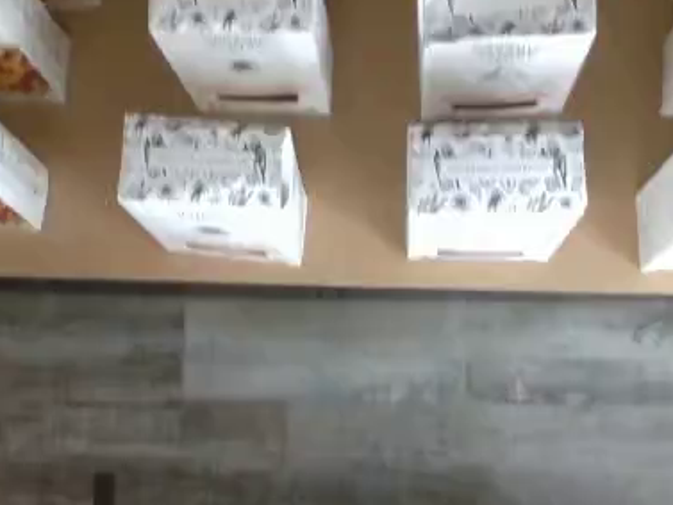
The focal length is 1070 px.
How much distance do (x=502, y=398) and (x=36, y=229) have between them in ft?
1.47

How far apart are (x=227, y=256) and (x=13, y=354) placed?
0.25 meters

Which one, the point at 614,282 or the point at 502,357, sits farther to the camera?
the point at 502,357

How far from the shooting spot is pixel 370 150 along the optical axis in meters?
0.96

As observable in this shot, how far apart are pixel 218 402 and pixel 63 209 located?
0.23 meters

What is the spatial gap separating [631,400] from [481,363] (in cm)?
13.5

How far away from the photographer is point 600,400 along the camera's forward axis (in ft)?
3.17

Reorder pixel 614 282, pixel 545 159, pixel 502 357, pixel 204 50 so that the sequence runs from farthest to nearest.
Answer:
pixel 502 357
pixel 614 282
pixel 204 50
pixel 545 159

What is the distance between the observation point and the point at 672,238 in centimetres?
80.8

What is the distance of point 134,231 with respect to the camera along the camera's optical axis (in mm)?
957

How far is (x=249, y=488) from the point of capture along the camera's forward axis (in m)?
0.97

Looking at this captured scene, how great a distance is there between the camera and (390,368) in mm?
985

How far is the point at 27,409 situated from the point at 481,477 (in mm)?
427

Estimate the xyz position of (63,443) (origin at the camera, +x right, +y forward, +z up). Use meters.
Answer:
(-0.256, 0.991, -0.179)

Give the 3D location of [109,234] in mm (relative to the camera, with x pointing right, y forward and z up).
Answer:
(-203, 958, 16)

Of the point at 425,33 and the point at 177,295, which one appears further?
the point at 177,295

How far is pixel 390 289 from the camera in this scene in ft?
3.28

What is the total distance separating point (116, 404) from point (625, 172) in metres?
0.50

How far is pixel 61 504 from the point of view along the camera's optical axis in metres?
0.98

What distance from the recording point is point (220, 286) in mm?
1014

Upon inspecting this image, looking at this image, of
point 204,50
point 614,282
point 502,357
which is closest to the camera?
point 204,50

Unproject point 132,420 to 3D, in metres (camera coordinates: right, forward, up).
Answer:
(-0.190, 0.991, -0.156)

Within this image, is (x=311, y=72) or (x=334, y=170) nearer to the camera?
(x=311, y=72)
